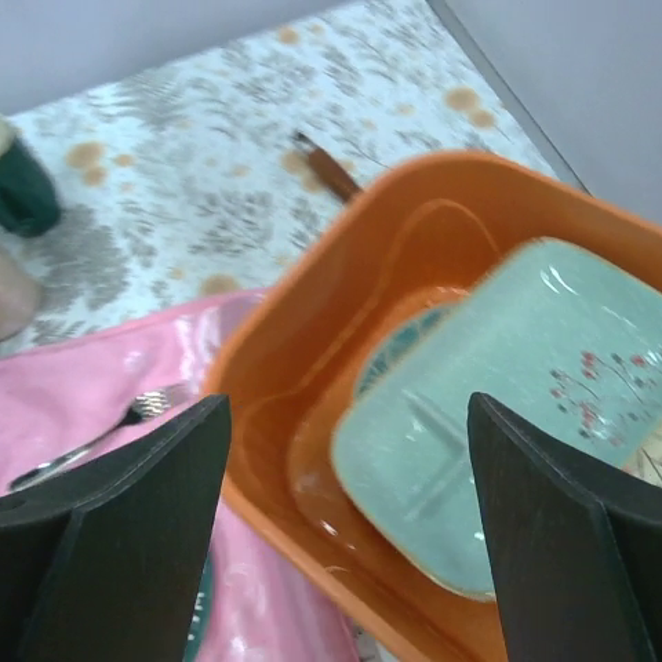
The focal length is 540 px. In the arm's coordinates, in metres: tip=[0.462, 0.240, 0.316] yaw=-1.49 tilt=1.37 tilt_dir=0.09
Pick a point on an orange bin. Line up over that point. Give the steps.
Orange bin: pixel (413, 244)
Going straight down, the gripper lands at: (378, 521)
Offset right in the picture: about 0.030 m
Offset up in the picture: about 0.211 m
Picture right, in the arm's axes = (cos(yaw), sin(yaw)) = (cos(-1.49), sin(-1.49)) = (0.081, -0.997)
Picture up, in the arm's axes = (-sin(yaw), cos(yaw)) = (0.997, 0.081)
Move = offset right * picture right + offset up * picture up = 0.030 * (0.081, -0.997) + 0.211 * (0.997, 0.081) = (0.213, -0.013) m
Goal = tip + move = (0.462, 0.240) + (0.213, -0.013) = (0.675, 0.227) m
Length of the move = sqrt(0.213^2 + (-0.013)^2) = 0.213 m
Lined up already (within 0.02 m)? 0.213 >= 0.02, so no
